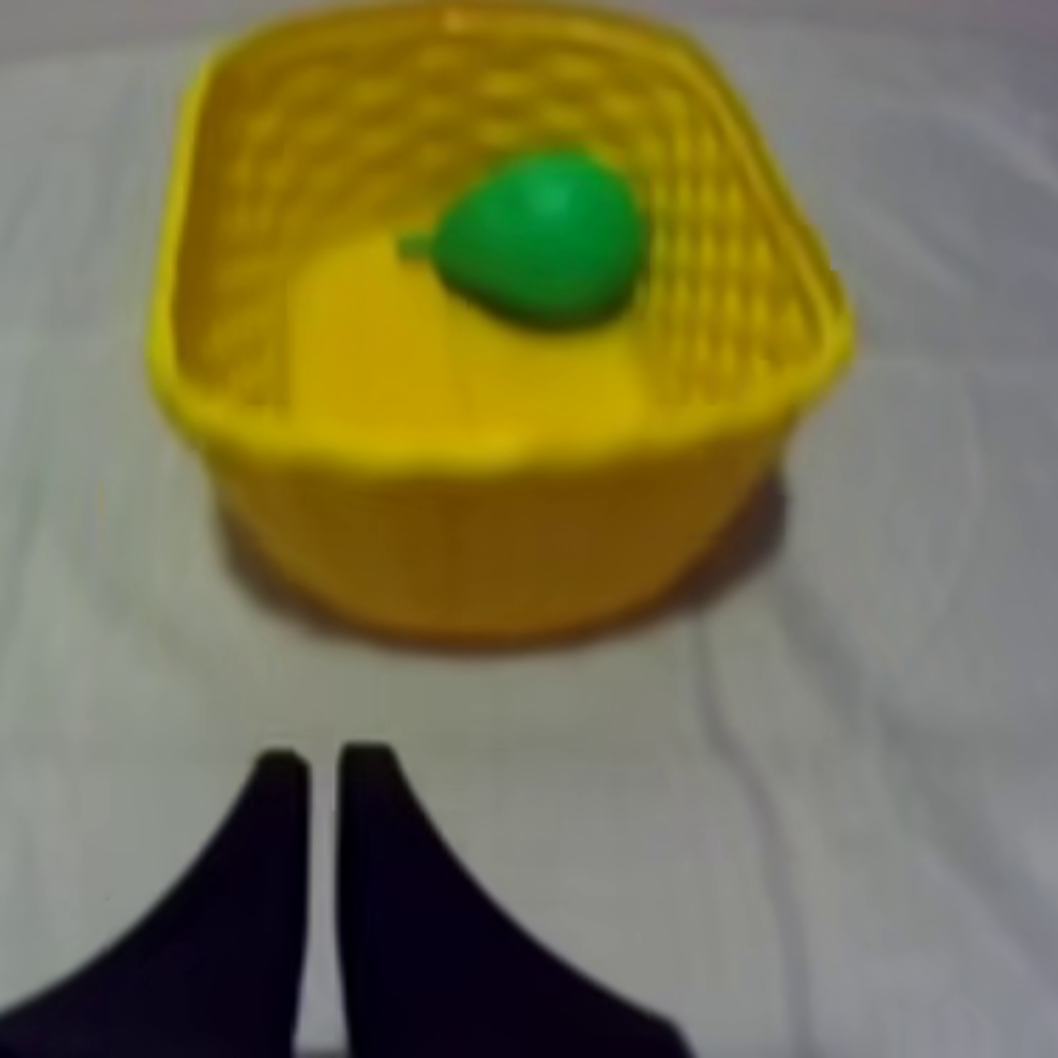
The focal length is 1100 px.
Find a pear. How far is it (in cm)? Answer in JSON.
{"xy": [536, 249], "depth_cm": 37.8}
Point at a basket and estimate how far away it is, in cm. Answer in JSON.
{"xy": [468, 527], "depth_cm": 26.0}
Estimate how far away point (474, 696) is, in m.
0.320
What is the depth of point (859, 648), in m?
0.321
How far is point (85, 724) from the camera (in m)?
0.321
